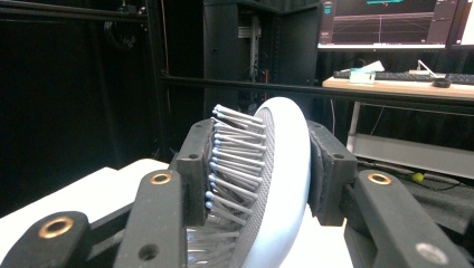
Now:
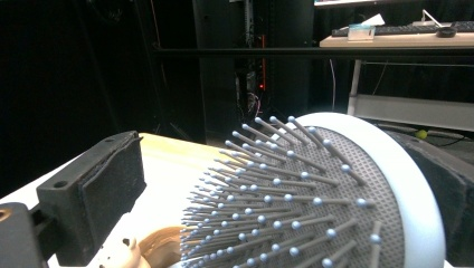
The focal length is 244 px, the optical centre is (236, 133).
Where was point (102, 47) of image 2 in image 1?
[112, 70]
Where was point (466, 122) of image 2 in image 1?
[462, 168]
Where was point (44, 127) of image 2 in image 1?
[43, 144]
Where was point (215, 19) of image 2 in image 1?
[223, 52]
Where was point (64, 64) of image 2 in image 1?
[73, 83]
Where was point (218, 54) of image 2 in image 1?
[224, 85]
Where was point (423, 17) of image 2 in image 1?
[418, 66]
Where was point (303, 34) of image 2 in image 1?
[306, 72]
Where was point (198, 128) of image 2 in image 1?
hidden
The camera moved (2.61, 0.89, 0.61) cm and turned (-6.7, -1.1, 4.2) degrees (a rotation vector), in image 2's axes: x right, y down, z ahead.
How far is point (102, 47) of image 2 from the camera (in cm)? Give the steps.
Same point in image 1: (112, 70)
Lens distortion: small
With the camera's turn undone = (112, 70) rotated by (6.7, 1.1, -4.2) degrees = (108, 49)
Shift in x = 108 - 102 = 6 px, too small to triangulate
Depth by eye ~ 120.2 cm
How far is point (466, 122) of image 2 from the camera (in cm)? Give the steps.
Same point in image 1: (462, 168)
Lens distortion: small
With the camera's turn undone = (462, 168) rotated by (6.7, 1.1, -4.2) degrees = (470, 123)
Shift in x = 470 - 466 = 4 px, too small to triangulate
Depth by eye ~ 128.1 cm
